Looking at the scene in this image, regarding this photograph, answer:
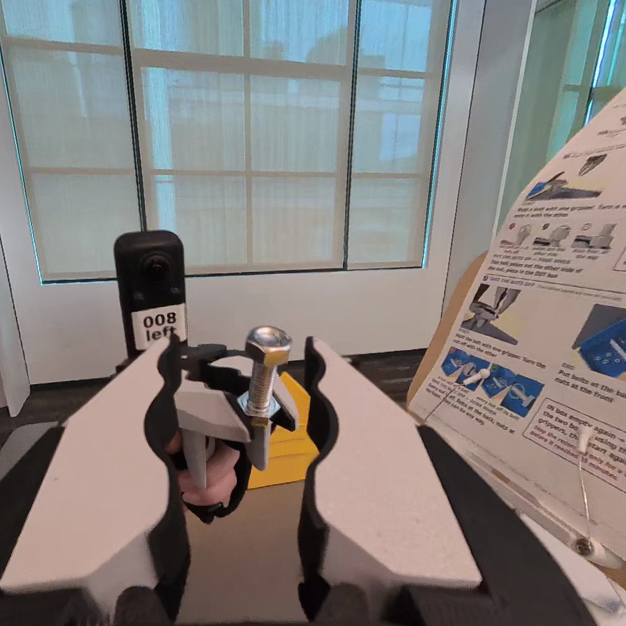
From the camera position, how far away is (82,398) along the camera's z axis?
246.8 centimetres

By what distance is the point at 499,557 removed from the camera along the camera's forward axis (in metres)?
0.066

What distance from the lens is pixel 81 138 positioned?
2.588 meters

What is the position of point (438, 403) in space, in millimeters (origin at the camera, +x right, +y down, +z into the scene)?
(142, 113, 498)

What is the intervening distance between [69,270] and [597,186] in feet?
9.623

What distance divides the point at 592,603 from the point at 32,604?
550mm

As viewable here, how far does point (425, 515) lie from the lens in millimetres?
71

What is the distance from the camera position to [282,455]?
1.850 feet

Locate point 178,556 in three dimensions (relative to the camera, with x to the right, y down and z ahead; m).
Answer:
(-0.025, 0.047, 0.069)

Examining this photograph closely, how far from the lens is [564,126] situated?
400.5 cm

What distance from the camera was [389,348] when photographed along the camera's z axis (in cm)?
369.2

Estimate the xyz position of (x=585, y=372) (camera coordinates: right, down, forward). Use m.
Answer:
(0.224, 0.057, 0.381)

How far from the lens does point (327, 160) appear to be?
10.743 ft

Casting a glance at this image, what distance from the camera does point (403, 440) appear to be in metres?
0.089
